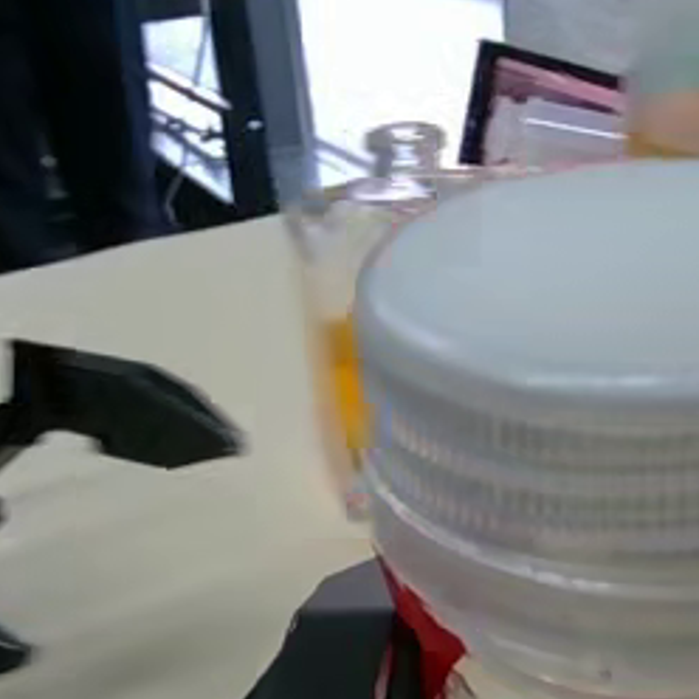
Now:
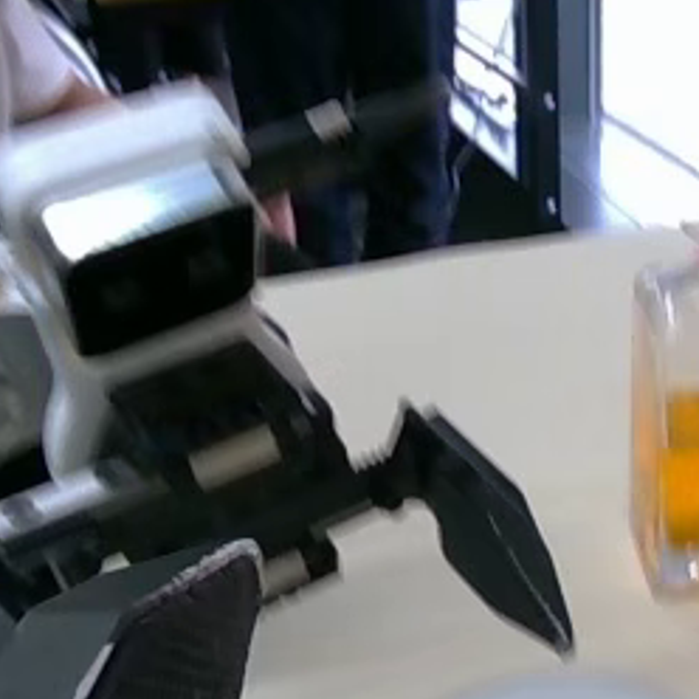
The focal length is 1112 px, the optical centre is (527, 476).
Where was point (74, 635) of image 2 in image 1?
on the gripper
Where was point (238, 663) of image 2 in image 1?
on the gripper
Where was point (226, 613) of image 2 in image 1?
on the gripper
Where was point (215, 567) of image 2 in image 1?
on the gripper
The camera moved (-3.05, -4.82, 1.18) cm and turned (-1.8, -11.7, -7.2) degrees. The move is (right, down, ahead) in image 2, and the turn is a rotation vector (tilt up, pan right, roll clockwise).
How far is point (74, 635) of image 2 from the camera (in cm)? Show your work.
Same point in image 1: it moves with the camera, so can't triangulate
Depth by eye: about 7.2 cm
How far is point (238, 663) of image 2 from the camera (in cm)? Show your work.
Same point in image 1: it moves with the camera, so can't triangulate
Depth by eye: about 9.8 cm
